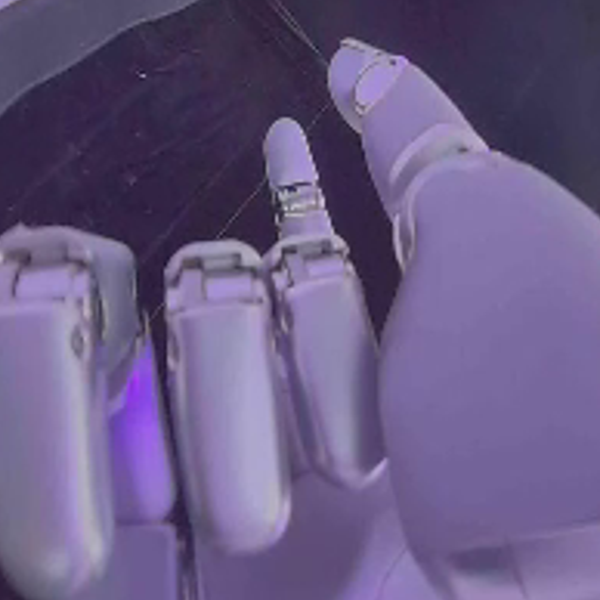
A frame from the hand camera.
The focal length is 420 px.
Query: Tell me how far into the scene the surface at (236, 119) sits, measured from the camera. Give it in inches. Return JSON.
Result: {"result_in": 33.8}
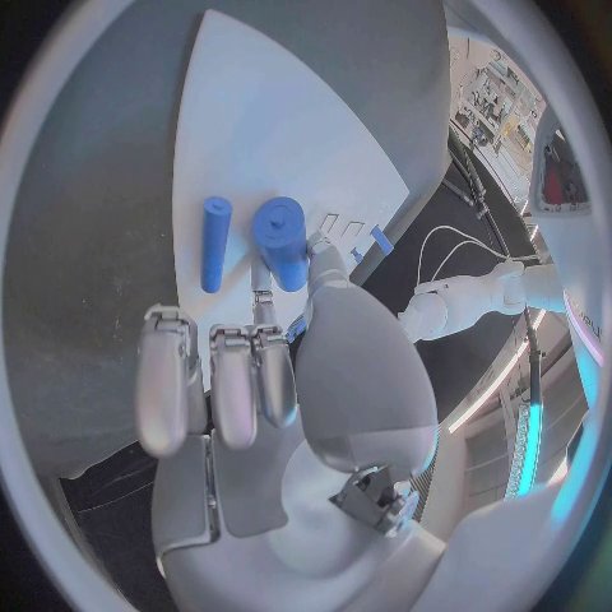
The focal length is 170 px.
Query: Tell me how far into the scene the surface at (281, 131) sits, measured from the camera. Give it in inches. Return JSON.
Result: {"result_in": 2.9}
